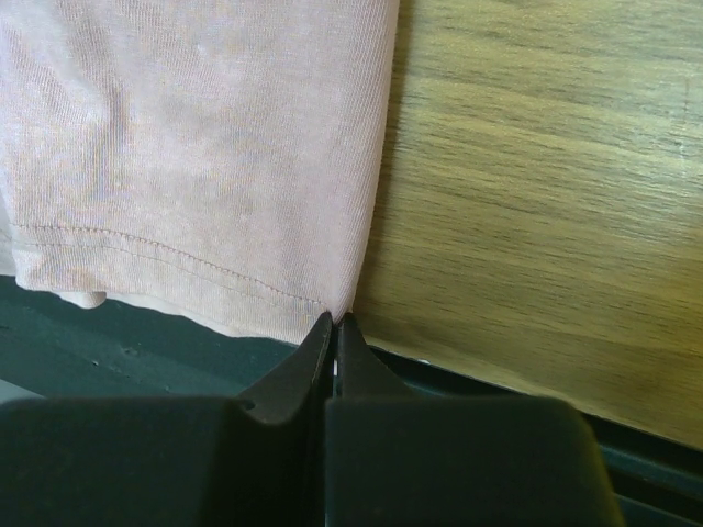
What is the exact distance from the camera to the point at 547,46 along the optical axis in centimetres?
8.7

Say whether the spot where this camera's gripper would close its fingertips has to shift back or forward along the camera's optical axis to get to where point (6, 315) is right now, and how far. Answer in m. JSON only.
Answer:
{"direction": "forward", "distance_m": 0.082}

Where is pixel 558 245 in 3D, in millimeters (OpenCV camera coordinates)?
(52, -5, 110)

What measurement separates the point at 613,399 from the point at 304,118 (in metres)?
0.124

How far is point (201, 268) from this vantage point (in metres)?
0.152

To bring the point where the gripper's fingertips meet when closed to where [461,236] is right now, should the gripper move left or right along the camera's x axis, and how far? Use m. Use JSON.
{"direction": "right", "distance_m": 0.035}

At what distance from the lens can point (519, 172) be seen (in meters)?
0.103

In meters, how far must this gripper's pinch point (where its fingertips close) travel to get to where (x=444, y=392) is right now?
0.047

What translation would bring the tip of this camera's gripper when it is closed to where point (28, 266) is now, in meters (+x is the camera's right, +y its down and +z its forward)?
(-0.110, -0.019, 0.002)

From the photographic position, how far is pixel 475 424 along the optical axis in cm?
3.2

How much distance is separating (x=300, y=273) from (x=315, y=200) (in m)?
0.028

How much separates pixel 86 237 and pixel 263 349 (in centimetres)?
7.7

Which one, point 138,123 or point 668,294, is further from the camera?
point 138,123

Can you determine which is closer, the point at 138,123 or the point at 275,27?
the point at 275,27

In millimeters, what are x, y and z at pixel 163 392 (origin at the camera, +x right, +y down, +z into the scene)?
(-98, 65, 220)

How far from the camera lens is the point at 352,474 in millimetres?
30

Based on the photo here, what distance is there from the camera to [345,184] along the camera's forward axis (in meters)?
0.117

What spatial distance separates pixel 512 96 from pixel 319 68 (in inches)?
1.79

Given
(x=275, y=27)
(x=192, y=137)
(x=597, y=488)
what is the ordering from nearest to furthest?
(x=597, y=488), (x=275, y=27), (x=192, y=137)

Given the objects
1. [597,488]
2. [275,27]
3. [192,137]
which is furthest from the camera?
[192,137]

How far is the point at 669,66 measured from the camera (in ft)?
0.272

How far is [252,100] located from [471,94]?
0.057 metres

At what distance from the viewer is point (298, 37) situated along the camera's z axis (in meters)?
0.102

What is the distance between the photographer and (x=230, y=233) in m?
0.142

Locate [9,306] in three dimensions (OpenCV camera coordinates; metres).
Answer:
(-0.183, 0.022, 0.225)

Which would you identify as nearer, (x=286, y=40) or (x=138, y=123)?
(x=286, y=40)
